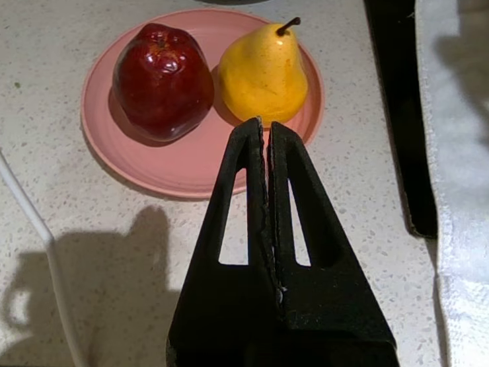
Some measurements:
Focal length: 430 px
For a narrow frame that holds only half the photo, left or right, which half should go in so the red apple is included? Format: JSON
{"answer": "left"}
If crop_x is updated from the red apple's center x to the yellow pear's center x, does the crop move toward the right or left? Format: JSON
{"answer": "right"}
